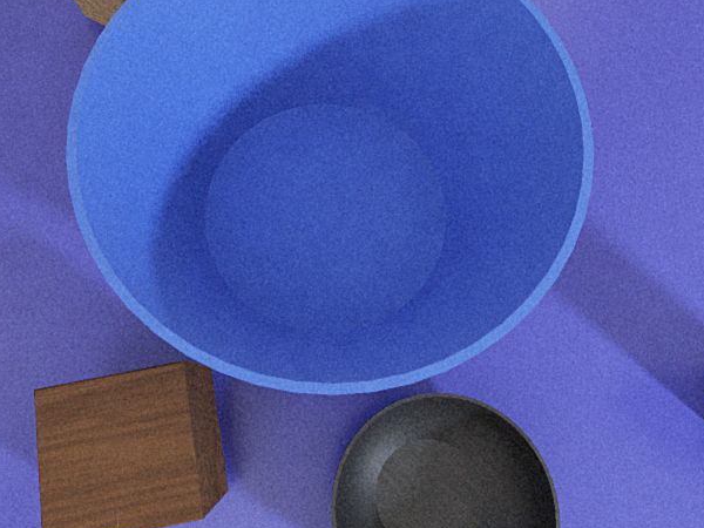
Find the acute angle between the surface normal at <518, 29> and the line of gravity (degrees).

80

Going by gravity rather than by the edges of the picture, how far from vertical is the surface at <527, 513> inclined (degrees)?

34

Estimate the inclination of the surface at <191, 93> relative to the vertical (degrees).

17

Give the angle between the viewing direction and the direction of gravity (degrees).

14

